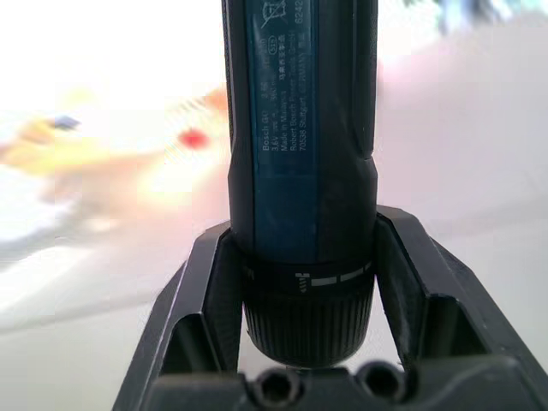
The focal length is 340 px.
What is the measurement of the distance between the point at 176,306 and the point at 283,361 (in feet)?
0.135

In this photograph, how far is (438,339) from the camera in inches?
2.46

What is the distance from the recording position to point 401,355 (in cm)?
7.5

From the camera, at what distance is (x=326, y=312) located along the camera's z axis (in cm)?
8.0

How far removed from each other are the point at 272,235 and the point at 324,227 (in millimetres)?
12

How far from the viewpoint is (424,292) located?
6.1 cm

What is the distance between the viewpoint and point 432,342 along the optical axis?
0.063 meters

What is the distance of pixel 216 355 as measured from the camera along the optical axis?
0.064 m

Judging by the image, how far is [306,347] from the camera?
3.34 inches

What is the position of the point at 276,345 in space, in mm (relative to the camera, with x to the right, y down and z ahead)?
(1, 37, 86)

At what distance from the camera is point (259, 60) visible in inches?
2.59

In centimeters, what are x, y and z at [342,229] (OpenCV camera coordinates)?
(1.5, 0.5, 7.4)

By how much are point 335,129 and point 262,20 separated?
25mm

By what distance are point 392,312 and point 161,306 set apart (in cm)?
5.1

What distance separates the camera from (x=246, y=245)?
7.9 cm

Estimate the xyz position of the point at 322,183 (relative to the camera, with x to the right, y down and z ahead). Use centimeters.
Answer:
(1.0, -0.4, 7.0)

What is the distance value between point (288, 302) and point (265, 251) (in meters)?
0.014

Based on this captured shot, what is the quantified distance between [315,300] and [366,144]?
37mm

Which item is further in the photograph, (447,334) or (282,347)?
(282,347)
